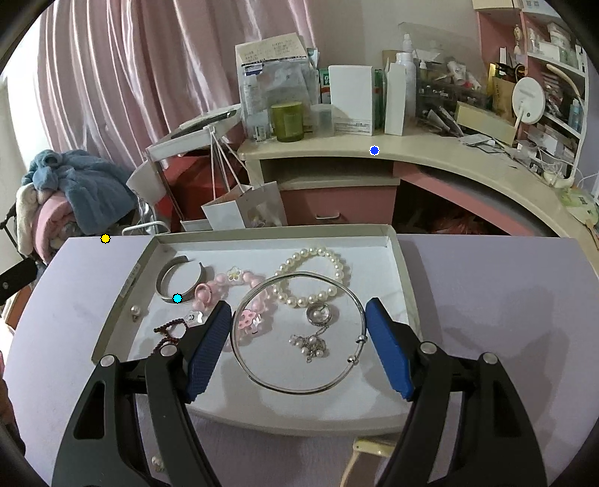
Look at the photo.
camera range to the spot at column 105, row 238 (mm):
341
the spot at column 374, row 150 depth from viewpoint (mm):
466
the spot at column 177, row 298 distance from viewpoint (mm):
214
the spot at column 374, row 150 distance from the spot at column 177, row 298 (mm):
472
